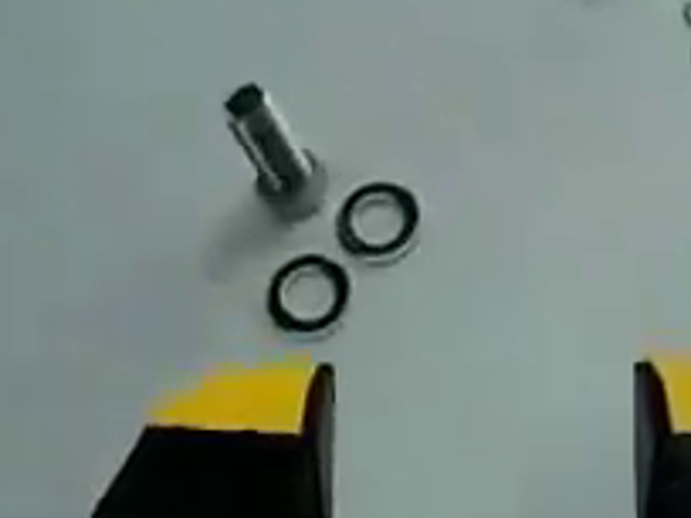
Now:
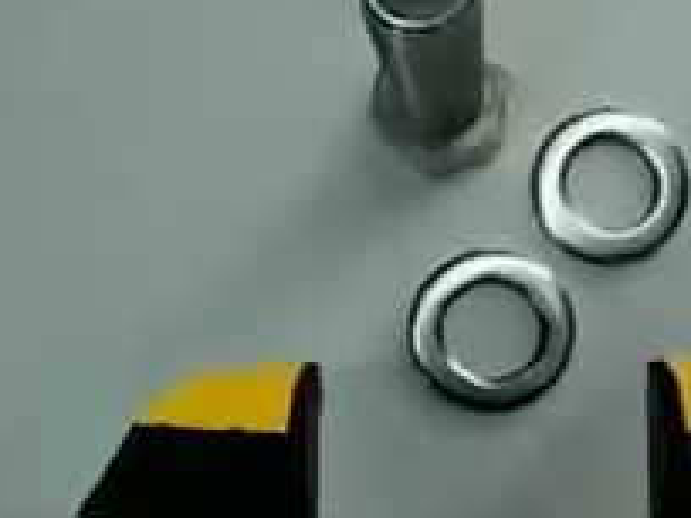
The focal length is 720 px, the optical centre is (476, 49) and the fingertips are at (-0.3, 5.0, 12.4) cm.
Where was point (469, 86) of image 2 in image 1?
[293, 167]
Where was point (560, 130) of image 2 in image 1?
[352, 193]
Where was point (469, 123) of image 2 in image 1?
[299, 188]
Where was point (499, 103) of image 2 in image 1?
[319, 178]
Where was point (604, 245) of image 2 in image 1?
[370, 257]
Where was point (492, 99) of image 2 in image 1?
[314, 175]
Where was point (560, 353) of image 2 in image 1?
[340, 314]
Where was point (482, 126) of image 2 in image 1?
[309, 191]
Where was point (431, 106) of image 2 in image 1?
[280, 177]
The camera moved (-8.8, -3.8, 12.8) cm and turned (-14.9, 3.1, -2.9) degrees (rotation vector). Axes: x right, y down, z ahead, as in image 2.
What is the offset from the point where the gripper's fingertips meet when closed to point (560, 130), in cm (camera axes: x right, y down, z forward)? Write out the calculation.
Match in image 1: (352, 193)
Lens distortion: small
Corrected for the turn = (352, 193) rotated by (14.9, -3.1, 2.9) degrees = (311, -3)
Parallax in x = 311 - 560 = -249 px
Pixels from centre = 311 - 476 = -165 px
Depth = (focal length * move right - pixels from centre * move ahead) / parallax = (720 * (-8.8) - (-165) * 12.8) / (-249) = (-6336 - (-2112)) / (-249) = -4224 / (-249) = 17.0 cm
Right of the camera = (x - centre x) * depth / focal length = (560 - 476) * 17.0 / 720 = 2.0 cm
Down from the camera = (y - centre y) * depth / focal length = (130 - 49) * 17.0 / 720 = 1.9 cm
From the fingertips = (right, down, depth) - fingertips = (2.0, 1.9, 17.0) - (-0.3, 5.0, 12.4) = (2.3, -3.1, 4.6) cm
Would the fingertips close on that exact spot? no
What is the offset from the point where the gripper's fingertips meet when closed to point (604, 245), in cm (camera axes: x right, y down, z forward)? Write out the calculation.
Match in image 1: (370, 257)
Lens distortion: small
Corrected for the turn = (370, 257) rotated by (14.9, -3.1, 2.9) degrees = (329, 59)
Parallax in x = 329 - 604 = -275 px
Pixels from centre = 329 - 476 = -147 px
Depth = (focal length * move right - pixels from centre * move ahead) / parallax = (720 * (-8.8) - (-147) * 12.8) / (-275) = (-6336 - (-1881.6)) / (-275) = -4454.4 / (-275) = 16.2 cm
Right of the camera: about 3.0 cm
Down from the camera: about 4.6 cm
From the fingertips = (right, down, depth) - fingertips = (3.0, 4.6, 16.2) - (-0.3, 5.0, 12.4) = (3.3, -0.4, 3.8) cm
Would the fingertips close on that exact spot? no
